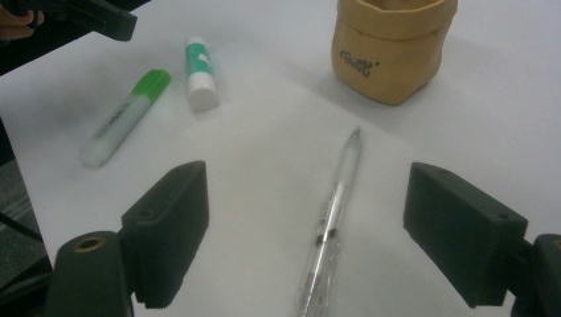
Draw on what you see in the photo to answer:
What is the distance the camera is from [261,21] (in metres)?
0.348

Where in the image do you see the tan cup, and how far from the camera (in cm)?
(392,46), 18.8 cm

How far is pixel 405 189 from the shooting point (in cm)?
18.3

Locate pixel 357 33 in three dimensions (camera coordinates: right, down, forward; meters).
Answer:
(0.054, -0.087, 0.200)

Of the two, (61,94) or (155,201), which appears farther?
(61,94)

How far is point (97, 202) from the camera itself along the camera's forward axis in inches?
8.83

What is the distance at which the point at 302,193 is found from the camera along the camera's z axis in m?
0.195

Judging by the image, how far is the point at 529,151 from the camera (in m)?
0.183

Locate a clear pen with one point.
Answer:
(331,225)

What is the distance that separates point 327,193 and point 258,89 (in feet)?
0.425

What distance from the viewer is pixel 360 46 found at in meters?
0.204

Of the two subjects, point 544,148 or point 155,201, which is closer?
point 155,201

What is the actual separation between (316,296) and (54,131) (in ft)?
0.994

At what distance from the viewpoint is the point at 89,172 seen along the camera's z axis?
247mm

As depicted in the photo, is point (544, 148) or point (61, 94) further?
point (61, 94)

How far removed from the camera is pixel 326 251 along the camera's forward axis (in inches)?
6.31

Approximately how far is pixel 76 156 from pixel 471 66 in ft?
1.168

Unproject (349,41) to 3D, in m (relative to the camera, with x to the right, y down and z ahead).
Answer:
(0.051, -0.086, 0.211)

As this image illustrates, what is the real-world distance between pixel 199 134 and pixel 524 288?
23.0 centimetres
